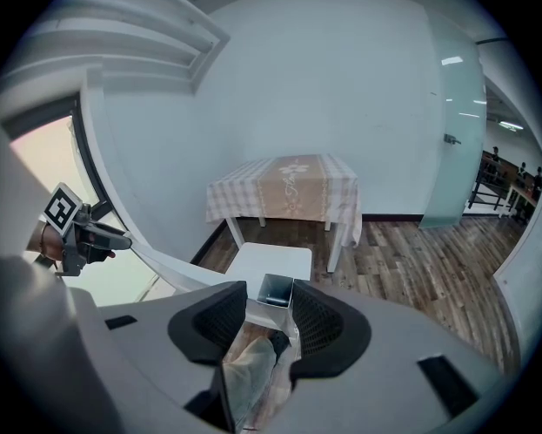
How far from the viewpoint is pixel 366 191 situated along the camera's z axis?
111.7 centimetres

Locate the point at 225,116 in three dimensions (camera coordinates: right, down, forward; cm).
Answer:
(-43.6, -97.4, 104.8)

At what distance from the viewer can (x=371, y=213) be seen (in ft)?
4.01

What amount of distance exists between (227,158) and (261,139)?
42.5cm

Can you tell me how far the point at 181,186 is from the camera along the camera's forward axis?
39.13 inches

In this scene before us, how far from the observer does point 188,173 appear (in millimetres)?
1053

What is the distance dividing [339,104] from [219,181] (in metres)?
1.11

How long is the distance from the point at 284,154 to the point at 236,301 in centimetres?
124.6

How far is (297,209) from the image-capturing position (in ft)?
2.18

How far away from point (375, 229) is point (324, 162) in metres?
1.01

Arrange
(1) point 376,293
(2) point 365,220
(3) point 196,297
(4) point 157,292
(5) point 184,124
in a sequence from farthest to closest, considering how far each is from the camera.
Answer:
(2) point 365,220 > (5) point 184,124 > (4) point 157,292 > (1) point 376,293 > (3) point 196,297

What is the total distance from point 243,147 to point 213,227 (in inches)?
36.12

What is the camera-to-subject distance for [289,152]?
1121 mm

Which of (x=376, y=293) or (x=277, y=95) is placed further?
(x=277, y=95)

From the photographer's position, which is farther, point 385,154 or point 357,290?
point 385,154

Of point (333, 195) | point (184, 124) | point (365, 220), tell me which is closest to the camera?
point (333, 195)

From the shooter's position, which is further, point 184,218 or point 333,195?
point 184,218

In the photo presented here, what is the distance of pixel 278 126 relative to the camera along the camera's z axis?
3.345 feet

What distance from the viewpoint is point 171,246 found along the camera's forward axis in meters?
0.90

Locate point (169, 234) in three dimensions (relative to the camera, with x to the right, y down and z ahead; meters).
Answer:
(-0.809, 0.143, 0.885)

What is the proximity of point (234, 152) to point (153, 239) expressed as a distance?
3.504ft

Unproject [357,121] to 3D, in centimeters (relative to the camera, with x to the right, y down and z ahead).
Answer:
(71.5, -78.8, 82.9)

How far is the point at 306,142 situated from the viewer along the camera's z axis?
1040 mm
